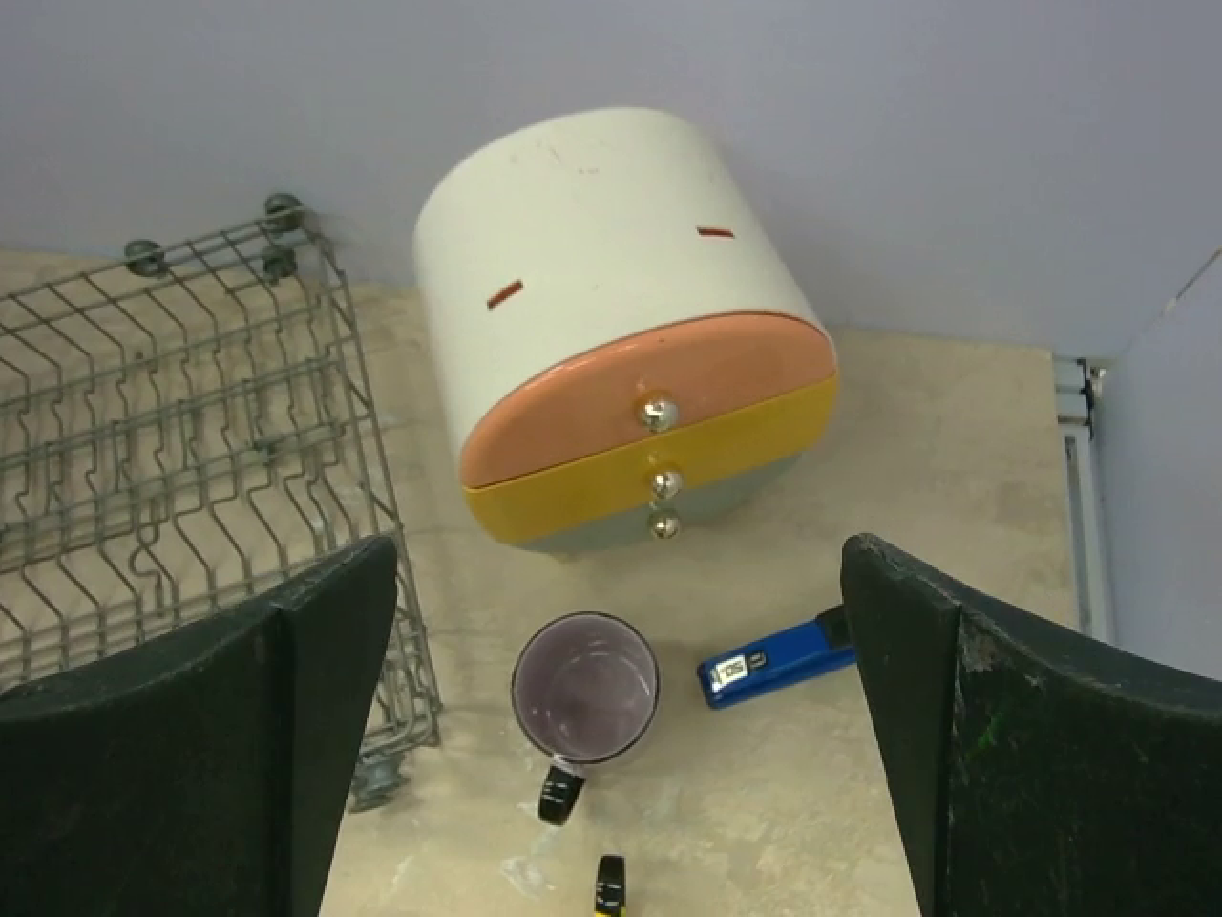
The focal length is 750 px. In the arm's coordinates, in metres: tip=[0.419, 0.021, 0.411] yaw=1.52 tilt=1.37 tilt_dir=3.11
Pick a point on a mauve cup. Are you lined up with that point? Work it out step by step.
Mauve cup: at (585, 688)
Spot straight below the gripper: (675, 762)
Offset right in the image ~ -0.058 m
Offset up in the image ~ 0.044 m
Image right, in the arm's axes = (cos(yaw), sin(yaw)) = (cos(1.52), sin(1.52)) = (0.051, 0.999)
Image up, in the arm's axes = (-sin(yaw), cos(yaw)) = (-0.999, 0.051)
Move = offset right * image right + offset up * image up = -0.058 * (0.051, 0.999) + 0.044 * (-0.999, 0.051) = (-0.047, -0.056) m
Target = tip + move = (0.419, 0.021) + (-0.047, -0.056) = (0.372, -0.035) m
Length of the move = sqrt((-0.047)**2 + (-0.056)**2) = 0.073 m
Lined up (within 0.02 m)? 0.073 >= 0.02, so no
